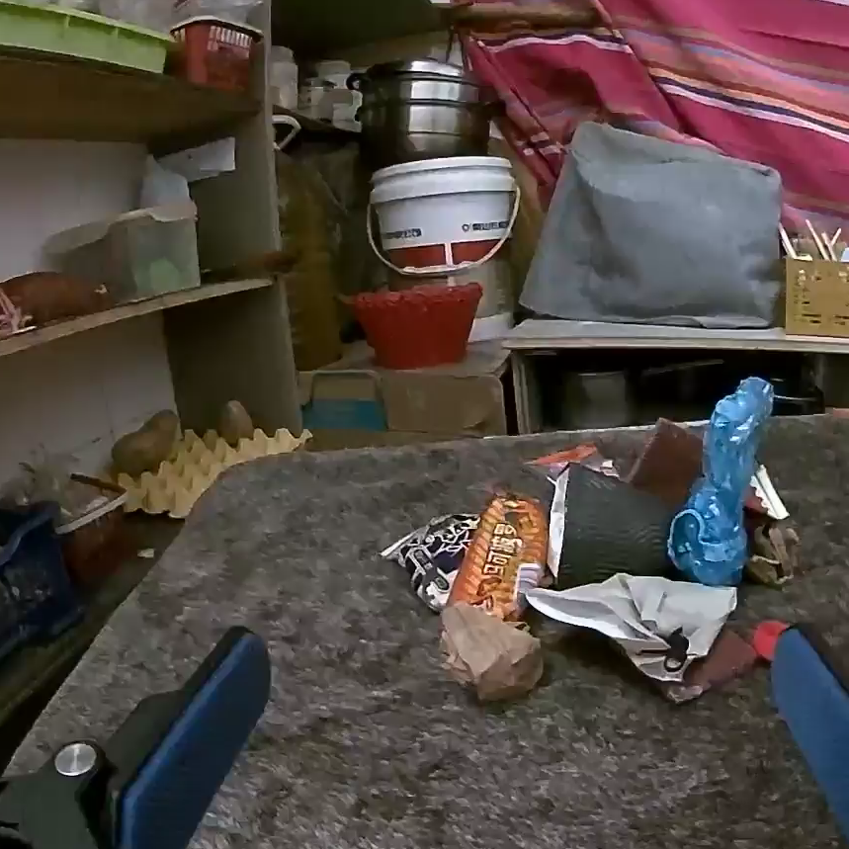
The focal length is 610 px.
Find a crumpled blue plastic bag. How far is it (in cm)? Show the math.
Position in the image: (714, 504)
Endpoints: (702, 584), (733, 391)
Size in the image = sqrt((733 - 702)^2 + (584 - 391)^2) = 195 px
Physical size: about 11.2 cm
Distance = focal length * physical size / size in the image = 610 * 11.2 / 195 = 35.0 cm
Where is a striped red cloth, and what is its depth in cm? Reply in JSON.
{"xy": [812, 32], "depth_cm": 98.5}
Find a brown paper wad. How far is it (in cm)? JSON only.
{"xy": [487, 651], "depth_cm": 27.8}
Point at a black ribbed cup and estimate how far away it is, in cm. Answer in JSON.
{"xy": [605, 533], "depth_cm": 35.6}
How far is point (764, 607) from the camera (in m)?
0.343
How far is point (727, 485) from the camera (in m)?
0.332
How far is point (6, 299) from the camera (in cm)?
45.2
